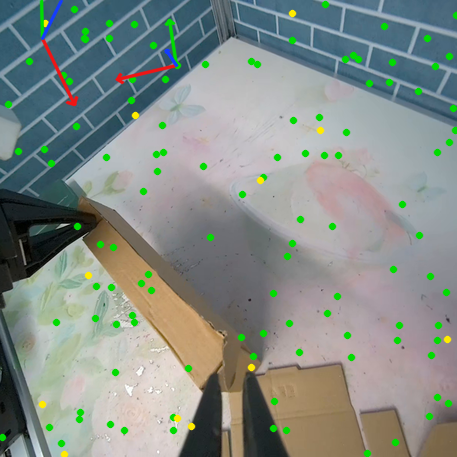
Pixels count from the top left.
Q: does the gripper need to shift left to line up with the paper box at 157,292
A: yes
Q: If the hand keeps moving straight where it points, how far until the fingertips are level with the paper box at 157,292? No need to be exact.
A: 122 millimetres
